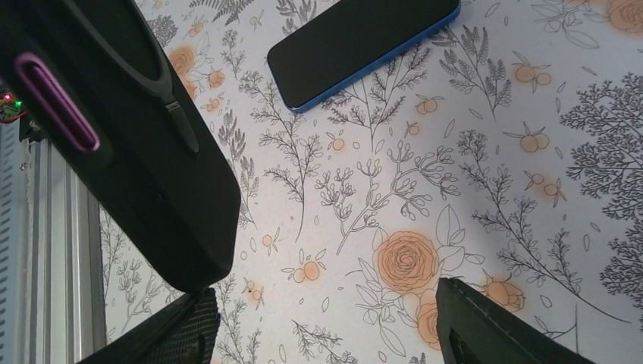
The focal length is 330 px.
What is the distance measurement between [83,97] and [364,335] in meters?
0.196

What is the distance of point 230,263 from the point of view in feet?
0.281

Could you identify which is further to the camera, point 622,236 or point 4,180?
point 4,180

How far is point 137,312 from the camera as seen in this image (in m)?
0.273

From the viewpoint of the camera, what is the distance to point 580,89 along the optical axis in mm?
194

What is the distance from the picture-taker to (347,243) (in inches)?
8.77

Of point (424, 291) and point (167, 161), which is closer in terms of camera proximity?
point (167, 161)

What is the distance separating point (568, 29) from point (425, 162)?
121 mm

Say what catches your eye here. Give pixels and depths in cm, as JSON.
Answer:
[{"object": "case", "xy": [122, 145], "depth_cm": 6.5}, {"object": "phone", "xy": [363, 45], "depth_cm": 24.5}]

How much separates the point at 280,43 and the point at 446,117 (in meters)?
0.153

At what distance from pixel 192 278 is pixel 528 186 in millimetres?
193

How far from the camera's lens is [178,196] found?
7.6 cm

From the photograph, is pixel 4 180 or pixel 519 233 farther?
pixel 4 180

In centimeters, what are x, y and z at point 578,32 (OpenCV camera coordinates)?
(16.0, -9.6, 20.2)

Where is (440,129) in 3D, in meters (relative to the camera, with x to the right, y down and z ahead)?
(0.079, -0.037, 0.218)

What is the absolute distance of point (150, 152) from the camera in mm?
72

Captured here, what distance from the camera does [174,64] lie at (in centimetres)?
33.1

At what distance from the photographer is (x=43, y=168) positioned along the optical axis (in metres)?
0.364
